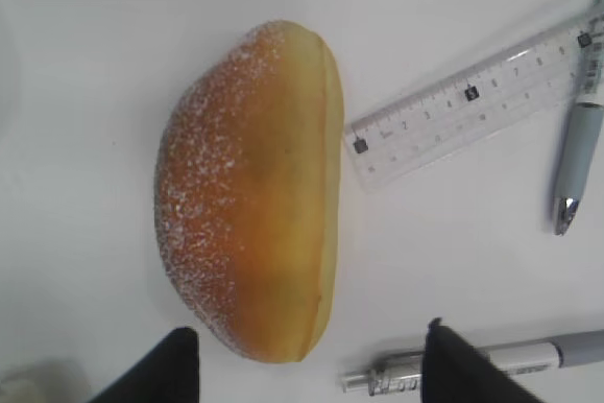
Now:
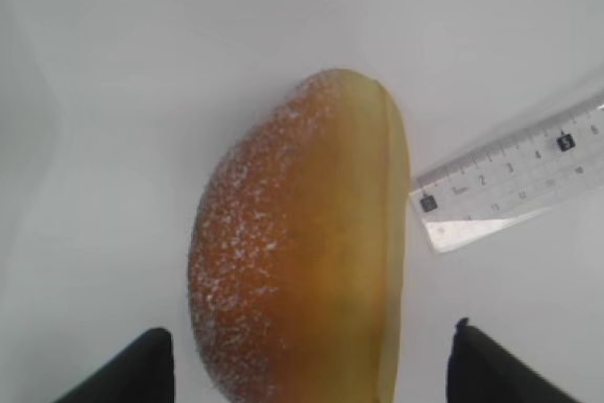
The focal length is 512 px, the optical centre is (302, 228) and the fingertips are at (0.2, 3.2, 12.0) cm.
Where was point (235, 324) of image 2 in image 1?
[200, 229]
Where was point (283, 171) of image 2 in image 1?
[238, 103]
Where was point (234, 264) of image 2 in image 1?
[198, 179]
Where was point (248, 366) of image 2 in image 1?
[212, 266]
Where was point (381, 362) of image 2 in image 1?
[322, 262]
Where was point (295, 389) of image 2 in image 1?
[252, 284]
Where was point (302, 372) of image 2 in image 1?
[257, 269]
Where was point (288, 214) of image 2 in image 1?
[244, 138]
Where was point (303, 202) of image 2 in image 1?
[255, 130]
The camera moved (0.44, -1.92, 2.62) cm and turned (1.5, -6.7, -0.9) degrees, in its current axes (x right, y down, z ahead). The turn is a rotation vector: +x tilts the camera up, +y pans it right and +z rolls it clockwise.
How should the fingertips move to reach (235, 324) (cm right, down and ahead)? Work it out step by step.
Match in image 1: (200, 229)
Lens distortion: small
Without the rotation = (200, 229) rotated by (-1.5, 6.7, 0.9) degrees = (261, 241)
Parallax in y = 241 - 324 = -83 px
Pixels from centre = 241 - 228 = 13 px
Depth = (focal length * move down - pixels from centre * move ahead) / parallax = (512 * (-1.92) - 13 * 2.62) / (-83) = (-983.04 - 34.06) / (-83) = -1017.1 / (-83) = 12.3 cm
Right of the camera = (x - centre x) * depth / focal length = (235 - 302) * 12.3 / 512 = -1.6 cm
Down from the camera = (y - centre y) * depth / focal length = (324 - 228) * 12.3 / 512 = 2.3 cm
Offset = (right, down, depth) - fingertips = (-1.6, 2.3, 12.3) - (0.2, 3.2, 12.0) = (-1.8, -0.9, 0.3) cm
If I closed now, would that point be between the fingertips? maybe
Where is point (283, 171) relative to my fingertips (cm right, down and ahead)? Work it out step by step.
Match in image 1: (238, 103)
Lens distortion: small
Without the rotation = (238, 103) rotated by (-1.5, 6.7, 0.9) degrees = (300, 117)
Parallax in y = 117 - 171 = -54 px
Pixels from centre = 117 - 228 = -111 px
Depth = (focal length * move down - pixels from centre * move ahead) / parallax = (512 * (-1.92) - (-111) * 2.62) / (-54) = (-983.04 - (-290.82)) / (-54) = -692.22 / (-54) = 12.8 cm
Right of the camera = (x - centre x) * depth / focal length = (283 - 302) * 12.8 / 512 = -0.5 cm
Down from the camera = (y - centre y) * depth / focal length = (171 - 228) * 12.8 / 512 = -1.4 cm
Offset = (right, down, depth) - fingertips = (-0.5, -1.4, 12.8) - (0.2, 3.2, 12.0) = (-0.7, -4.6, 0.8) cm
If I closed now, would that point be between the fingertips? no
